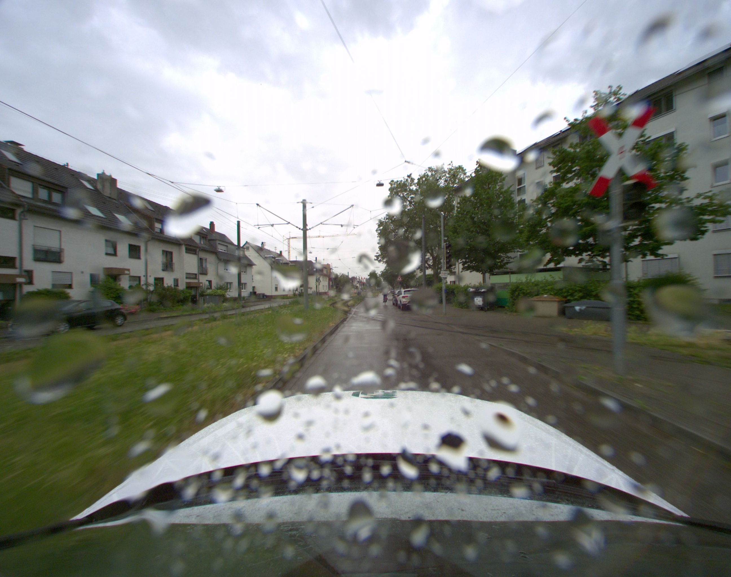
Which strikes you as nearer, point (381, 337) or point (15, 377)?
point (15, 377)

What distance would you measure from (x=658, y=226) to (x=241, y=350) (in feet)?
51.4

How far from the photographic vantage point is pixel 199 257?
33094 mm

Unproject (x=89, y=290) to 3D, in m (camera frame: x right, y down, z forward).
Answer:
(-20.82, 0.26, 20.27)

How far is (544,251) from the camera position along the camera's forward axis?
1364 centimetres

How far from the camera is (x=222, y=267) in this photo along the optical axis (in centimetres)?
3800

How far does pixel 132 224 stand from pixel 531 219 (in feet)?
105

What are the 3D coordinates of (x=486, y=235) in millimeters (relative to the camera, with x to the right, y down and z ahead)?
(8573, -3755, 20158)

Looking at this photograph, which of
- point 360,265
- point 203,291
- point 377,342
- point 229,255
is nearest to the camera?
point 377,342

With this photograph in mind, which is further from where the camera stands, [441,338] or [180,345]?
[441,338]

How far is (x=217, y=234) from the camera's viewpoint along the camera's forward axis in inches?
1740

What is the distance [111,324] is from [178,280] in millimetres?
17479

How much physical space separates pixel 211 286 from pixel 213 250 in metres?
4.76

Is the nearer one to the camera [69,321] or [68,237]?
[69,321]

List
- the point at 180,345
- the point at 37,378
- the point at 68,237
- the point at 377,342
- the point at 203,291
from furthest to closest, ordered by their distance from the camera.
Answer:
the point at 203,291 → the point at 68,237 → the point at 377,342 → the point at 180,345 → the point at 37,378

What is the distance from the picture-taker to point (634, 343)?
681 centimetres

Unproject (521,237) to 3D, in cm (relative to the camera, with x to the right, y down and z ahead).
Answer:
(947, -304, 1717)

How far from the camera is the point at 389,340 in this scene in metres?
7.97

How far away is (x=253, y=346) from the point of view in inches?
216

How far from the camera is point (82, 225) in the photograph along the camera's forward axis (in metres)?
19.9

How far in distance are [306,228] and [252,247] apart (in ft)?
140

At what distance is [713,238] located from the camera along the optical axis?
1612cm

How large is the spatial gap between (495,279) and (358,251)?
132ft
